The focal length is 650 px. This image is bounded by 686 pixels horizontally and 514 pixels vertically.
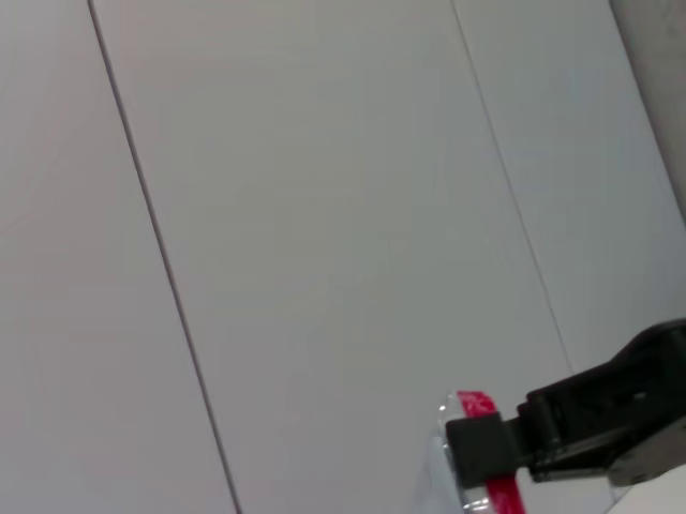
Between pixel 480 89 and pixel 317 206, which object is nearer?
pixel 317 206

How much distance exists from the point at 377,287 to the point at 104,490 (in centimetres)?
24.6

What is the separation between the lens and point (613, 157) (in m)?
0.81

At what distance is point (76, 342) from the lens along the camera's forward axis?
13.98 inches

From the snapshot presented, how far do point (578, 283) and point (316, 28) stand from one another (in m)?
0.39

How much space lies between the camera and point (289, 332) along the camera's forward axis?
1.470 feet

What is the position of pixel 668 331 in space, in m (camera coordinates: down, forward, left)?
(0.018, 0.164, -0.083)

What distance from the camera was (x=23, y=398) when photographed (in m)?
0.33

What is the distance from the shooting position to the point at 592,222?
2.433ft

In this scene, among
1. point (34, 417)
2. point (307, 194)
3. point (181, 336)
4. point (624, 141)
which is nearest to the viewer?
point (34, 417)

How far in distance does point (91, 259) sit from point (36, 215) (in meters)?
0.04

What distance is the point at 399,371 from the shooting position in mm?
508

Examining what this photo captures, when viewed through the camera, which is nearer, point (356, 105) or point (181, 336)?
point (181, 336)

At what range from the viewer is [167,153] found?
41.6 centimetres

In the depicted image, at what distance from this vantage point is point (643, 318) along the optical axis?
770mm

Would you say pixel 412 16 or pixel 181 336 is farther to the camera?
pixel 412 16

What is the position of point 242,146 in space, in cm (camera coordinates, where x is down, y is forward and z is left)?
(-7.9, 45.5, 6.5)

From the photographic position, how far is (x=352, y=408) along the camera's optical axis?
1.542 feet

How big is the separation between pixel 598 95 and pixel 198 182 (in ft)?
1.92

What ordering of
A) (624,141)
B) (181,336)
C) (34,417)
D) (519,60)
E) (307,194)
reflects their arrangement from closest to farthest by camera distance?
1. (34,417)
2. (181,336)
3. (307,194)
4. (519,60)
5. (624,141)

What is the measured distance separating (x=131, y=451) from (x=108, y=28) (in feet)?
0.84

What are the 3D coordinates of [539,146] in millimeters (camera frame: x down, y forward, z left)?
(-122, 704, -218)

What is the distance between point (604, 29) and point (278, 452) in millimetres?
723
